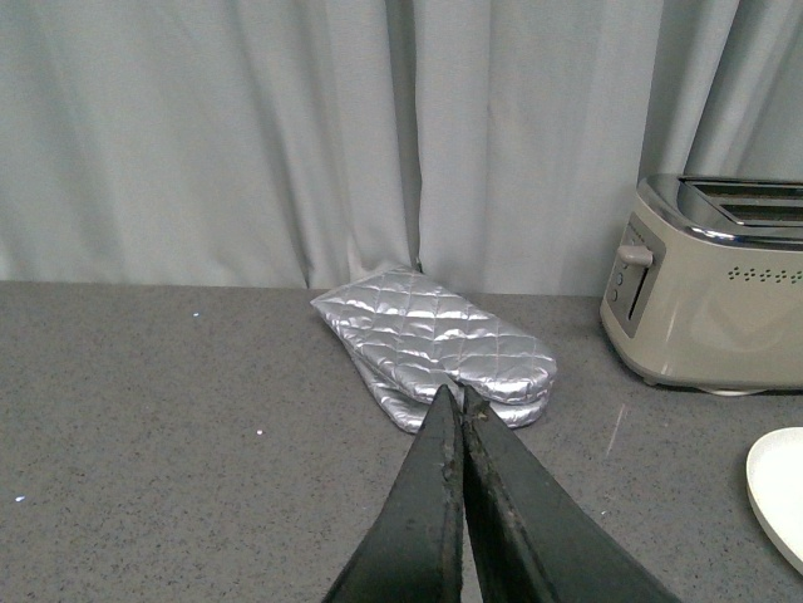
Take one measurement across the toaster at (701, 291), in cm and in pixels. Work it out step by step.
Actual span: about 22.3 cm
Edges: (701, 177), (701, 388)
Span in the image = 388 - 177 = 211 px
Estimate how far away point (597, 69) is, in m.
0.524
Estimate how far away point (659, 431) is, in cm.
48.2
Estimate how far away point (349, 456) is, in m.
0.449
